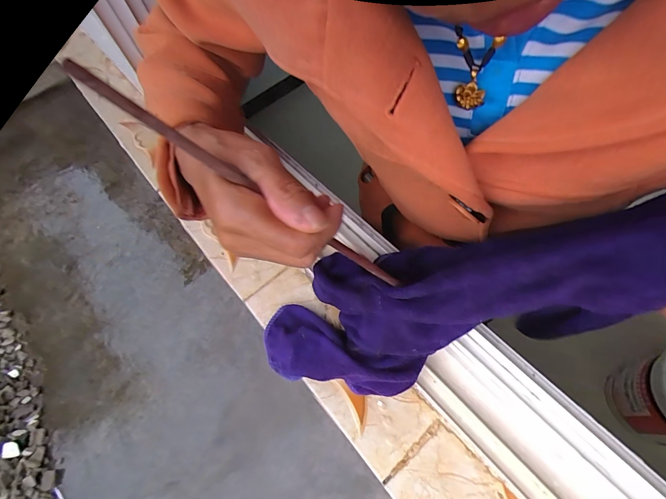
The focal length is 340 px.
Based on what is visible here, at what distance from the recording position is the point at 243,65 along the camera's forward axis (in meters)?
0.341

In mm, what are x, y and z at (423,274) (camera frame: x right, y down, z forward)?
(77, 21, 285)

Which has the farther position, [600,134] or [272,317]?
[272,317]

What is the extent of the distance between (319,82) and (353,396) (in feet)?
0.804

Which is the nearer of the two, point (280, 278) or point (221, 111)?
point (221, 111)

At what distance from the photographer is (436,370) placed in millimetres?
284

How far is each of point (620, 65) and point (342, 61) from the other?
136 millimetres

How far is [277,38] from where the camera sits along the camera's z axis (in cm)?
21.5

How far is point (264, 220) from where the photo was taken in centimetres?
19.3

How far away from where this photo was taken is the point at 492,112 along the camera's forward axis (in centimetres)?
22.3

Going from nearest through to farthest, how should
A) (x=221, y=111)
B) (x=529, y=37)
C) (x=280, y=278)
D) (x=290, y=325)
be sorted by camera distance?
1. (x=529, y=37)
2. (x=221, y=111)
3. (x=290, y=325)
4. (x=280, y=278)

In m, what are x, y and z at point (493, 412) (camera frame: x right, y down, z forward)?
(0.126, 0.128, 0.265)

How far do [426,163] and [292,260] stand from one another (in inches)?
4.09

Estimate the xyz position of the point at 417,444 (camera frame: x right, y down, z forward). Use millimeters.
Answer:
(66, 155, 267)

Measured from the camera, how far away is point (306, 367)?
28.1 centimetres

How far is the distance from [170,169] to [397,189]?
0.191 m

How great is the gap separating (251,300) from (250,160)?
0.180m

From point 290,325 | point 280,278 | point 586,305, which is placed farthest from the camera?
point 280,278

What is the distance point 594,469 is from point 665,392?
3.384 ft

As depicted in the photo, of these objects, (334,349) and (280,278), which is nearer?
(334,349)

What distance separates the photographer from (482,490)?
24.8 cm

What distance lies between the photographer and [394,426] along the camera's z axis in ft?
0.903

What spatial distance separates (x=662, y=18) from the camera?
5.51 inches
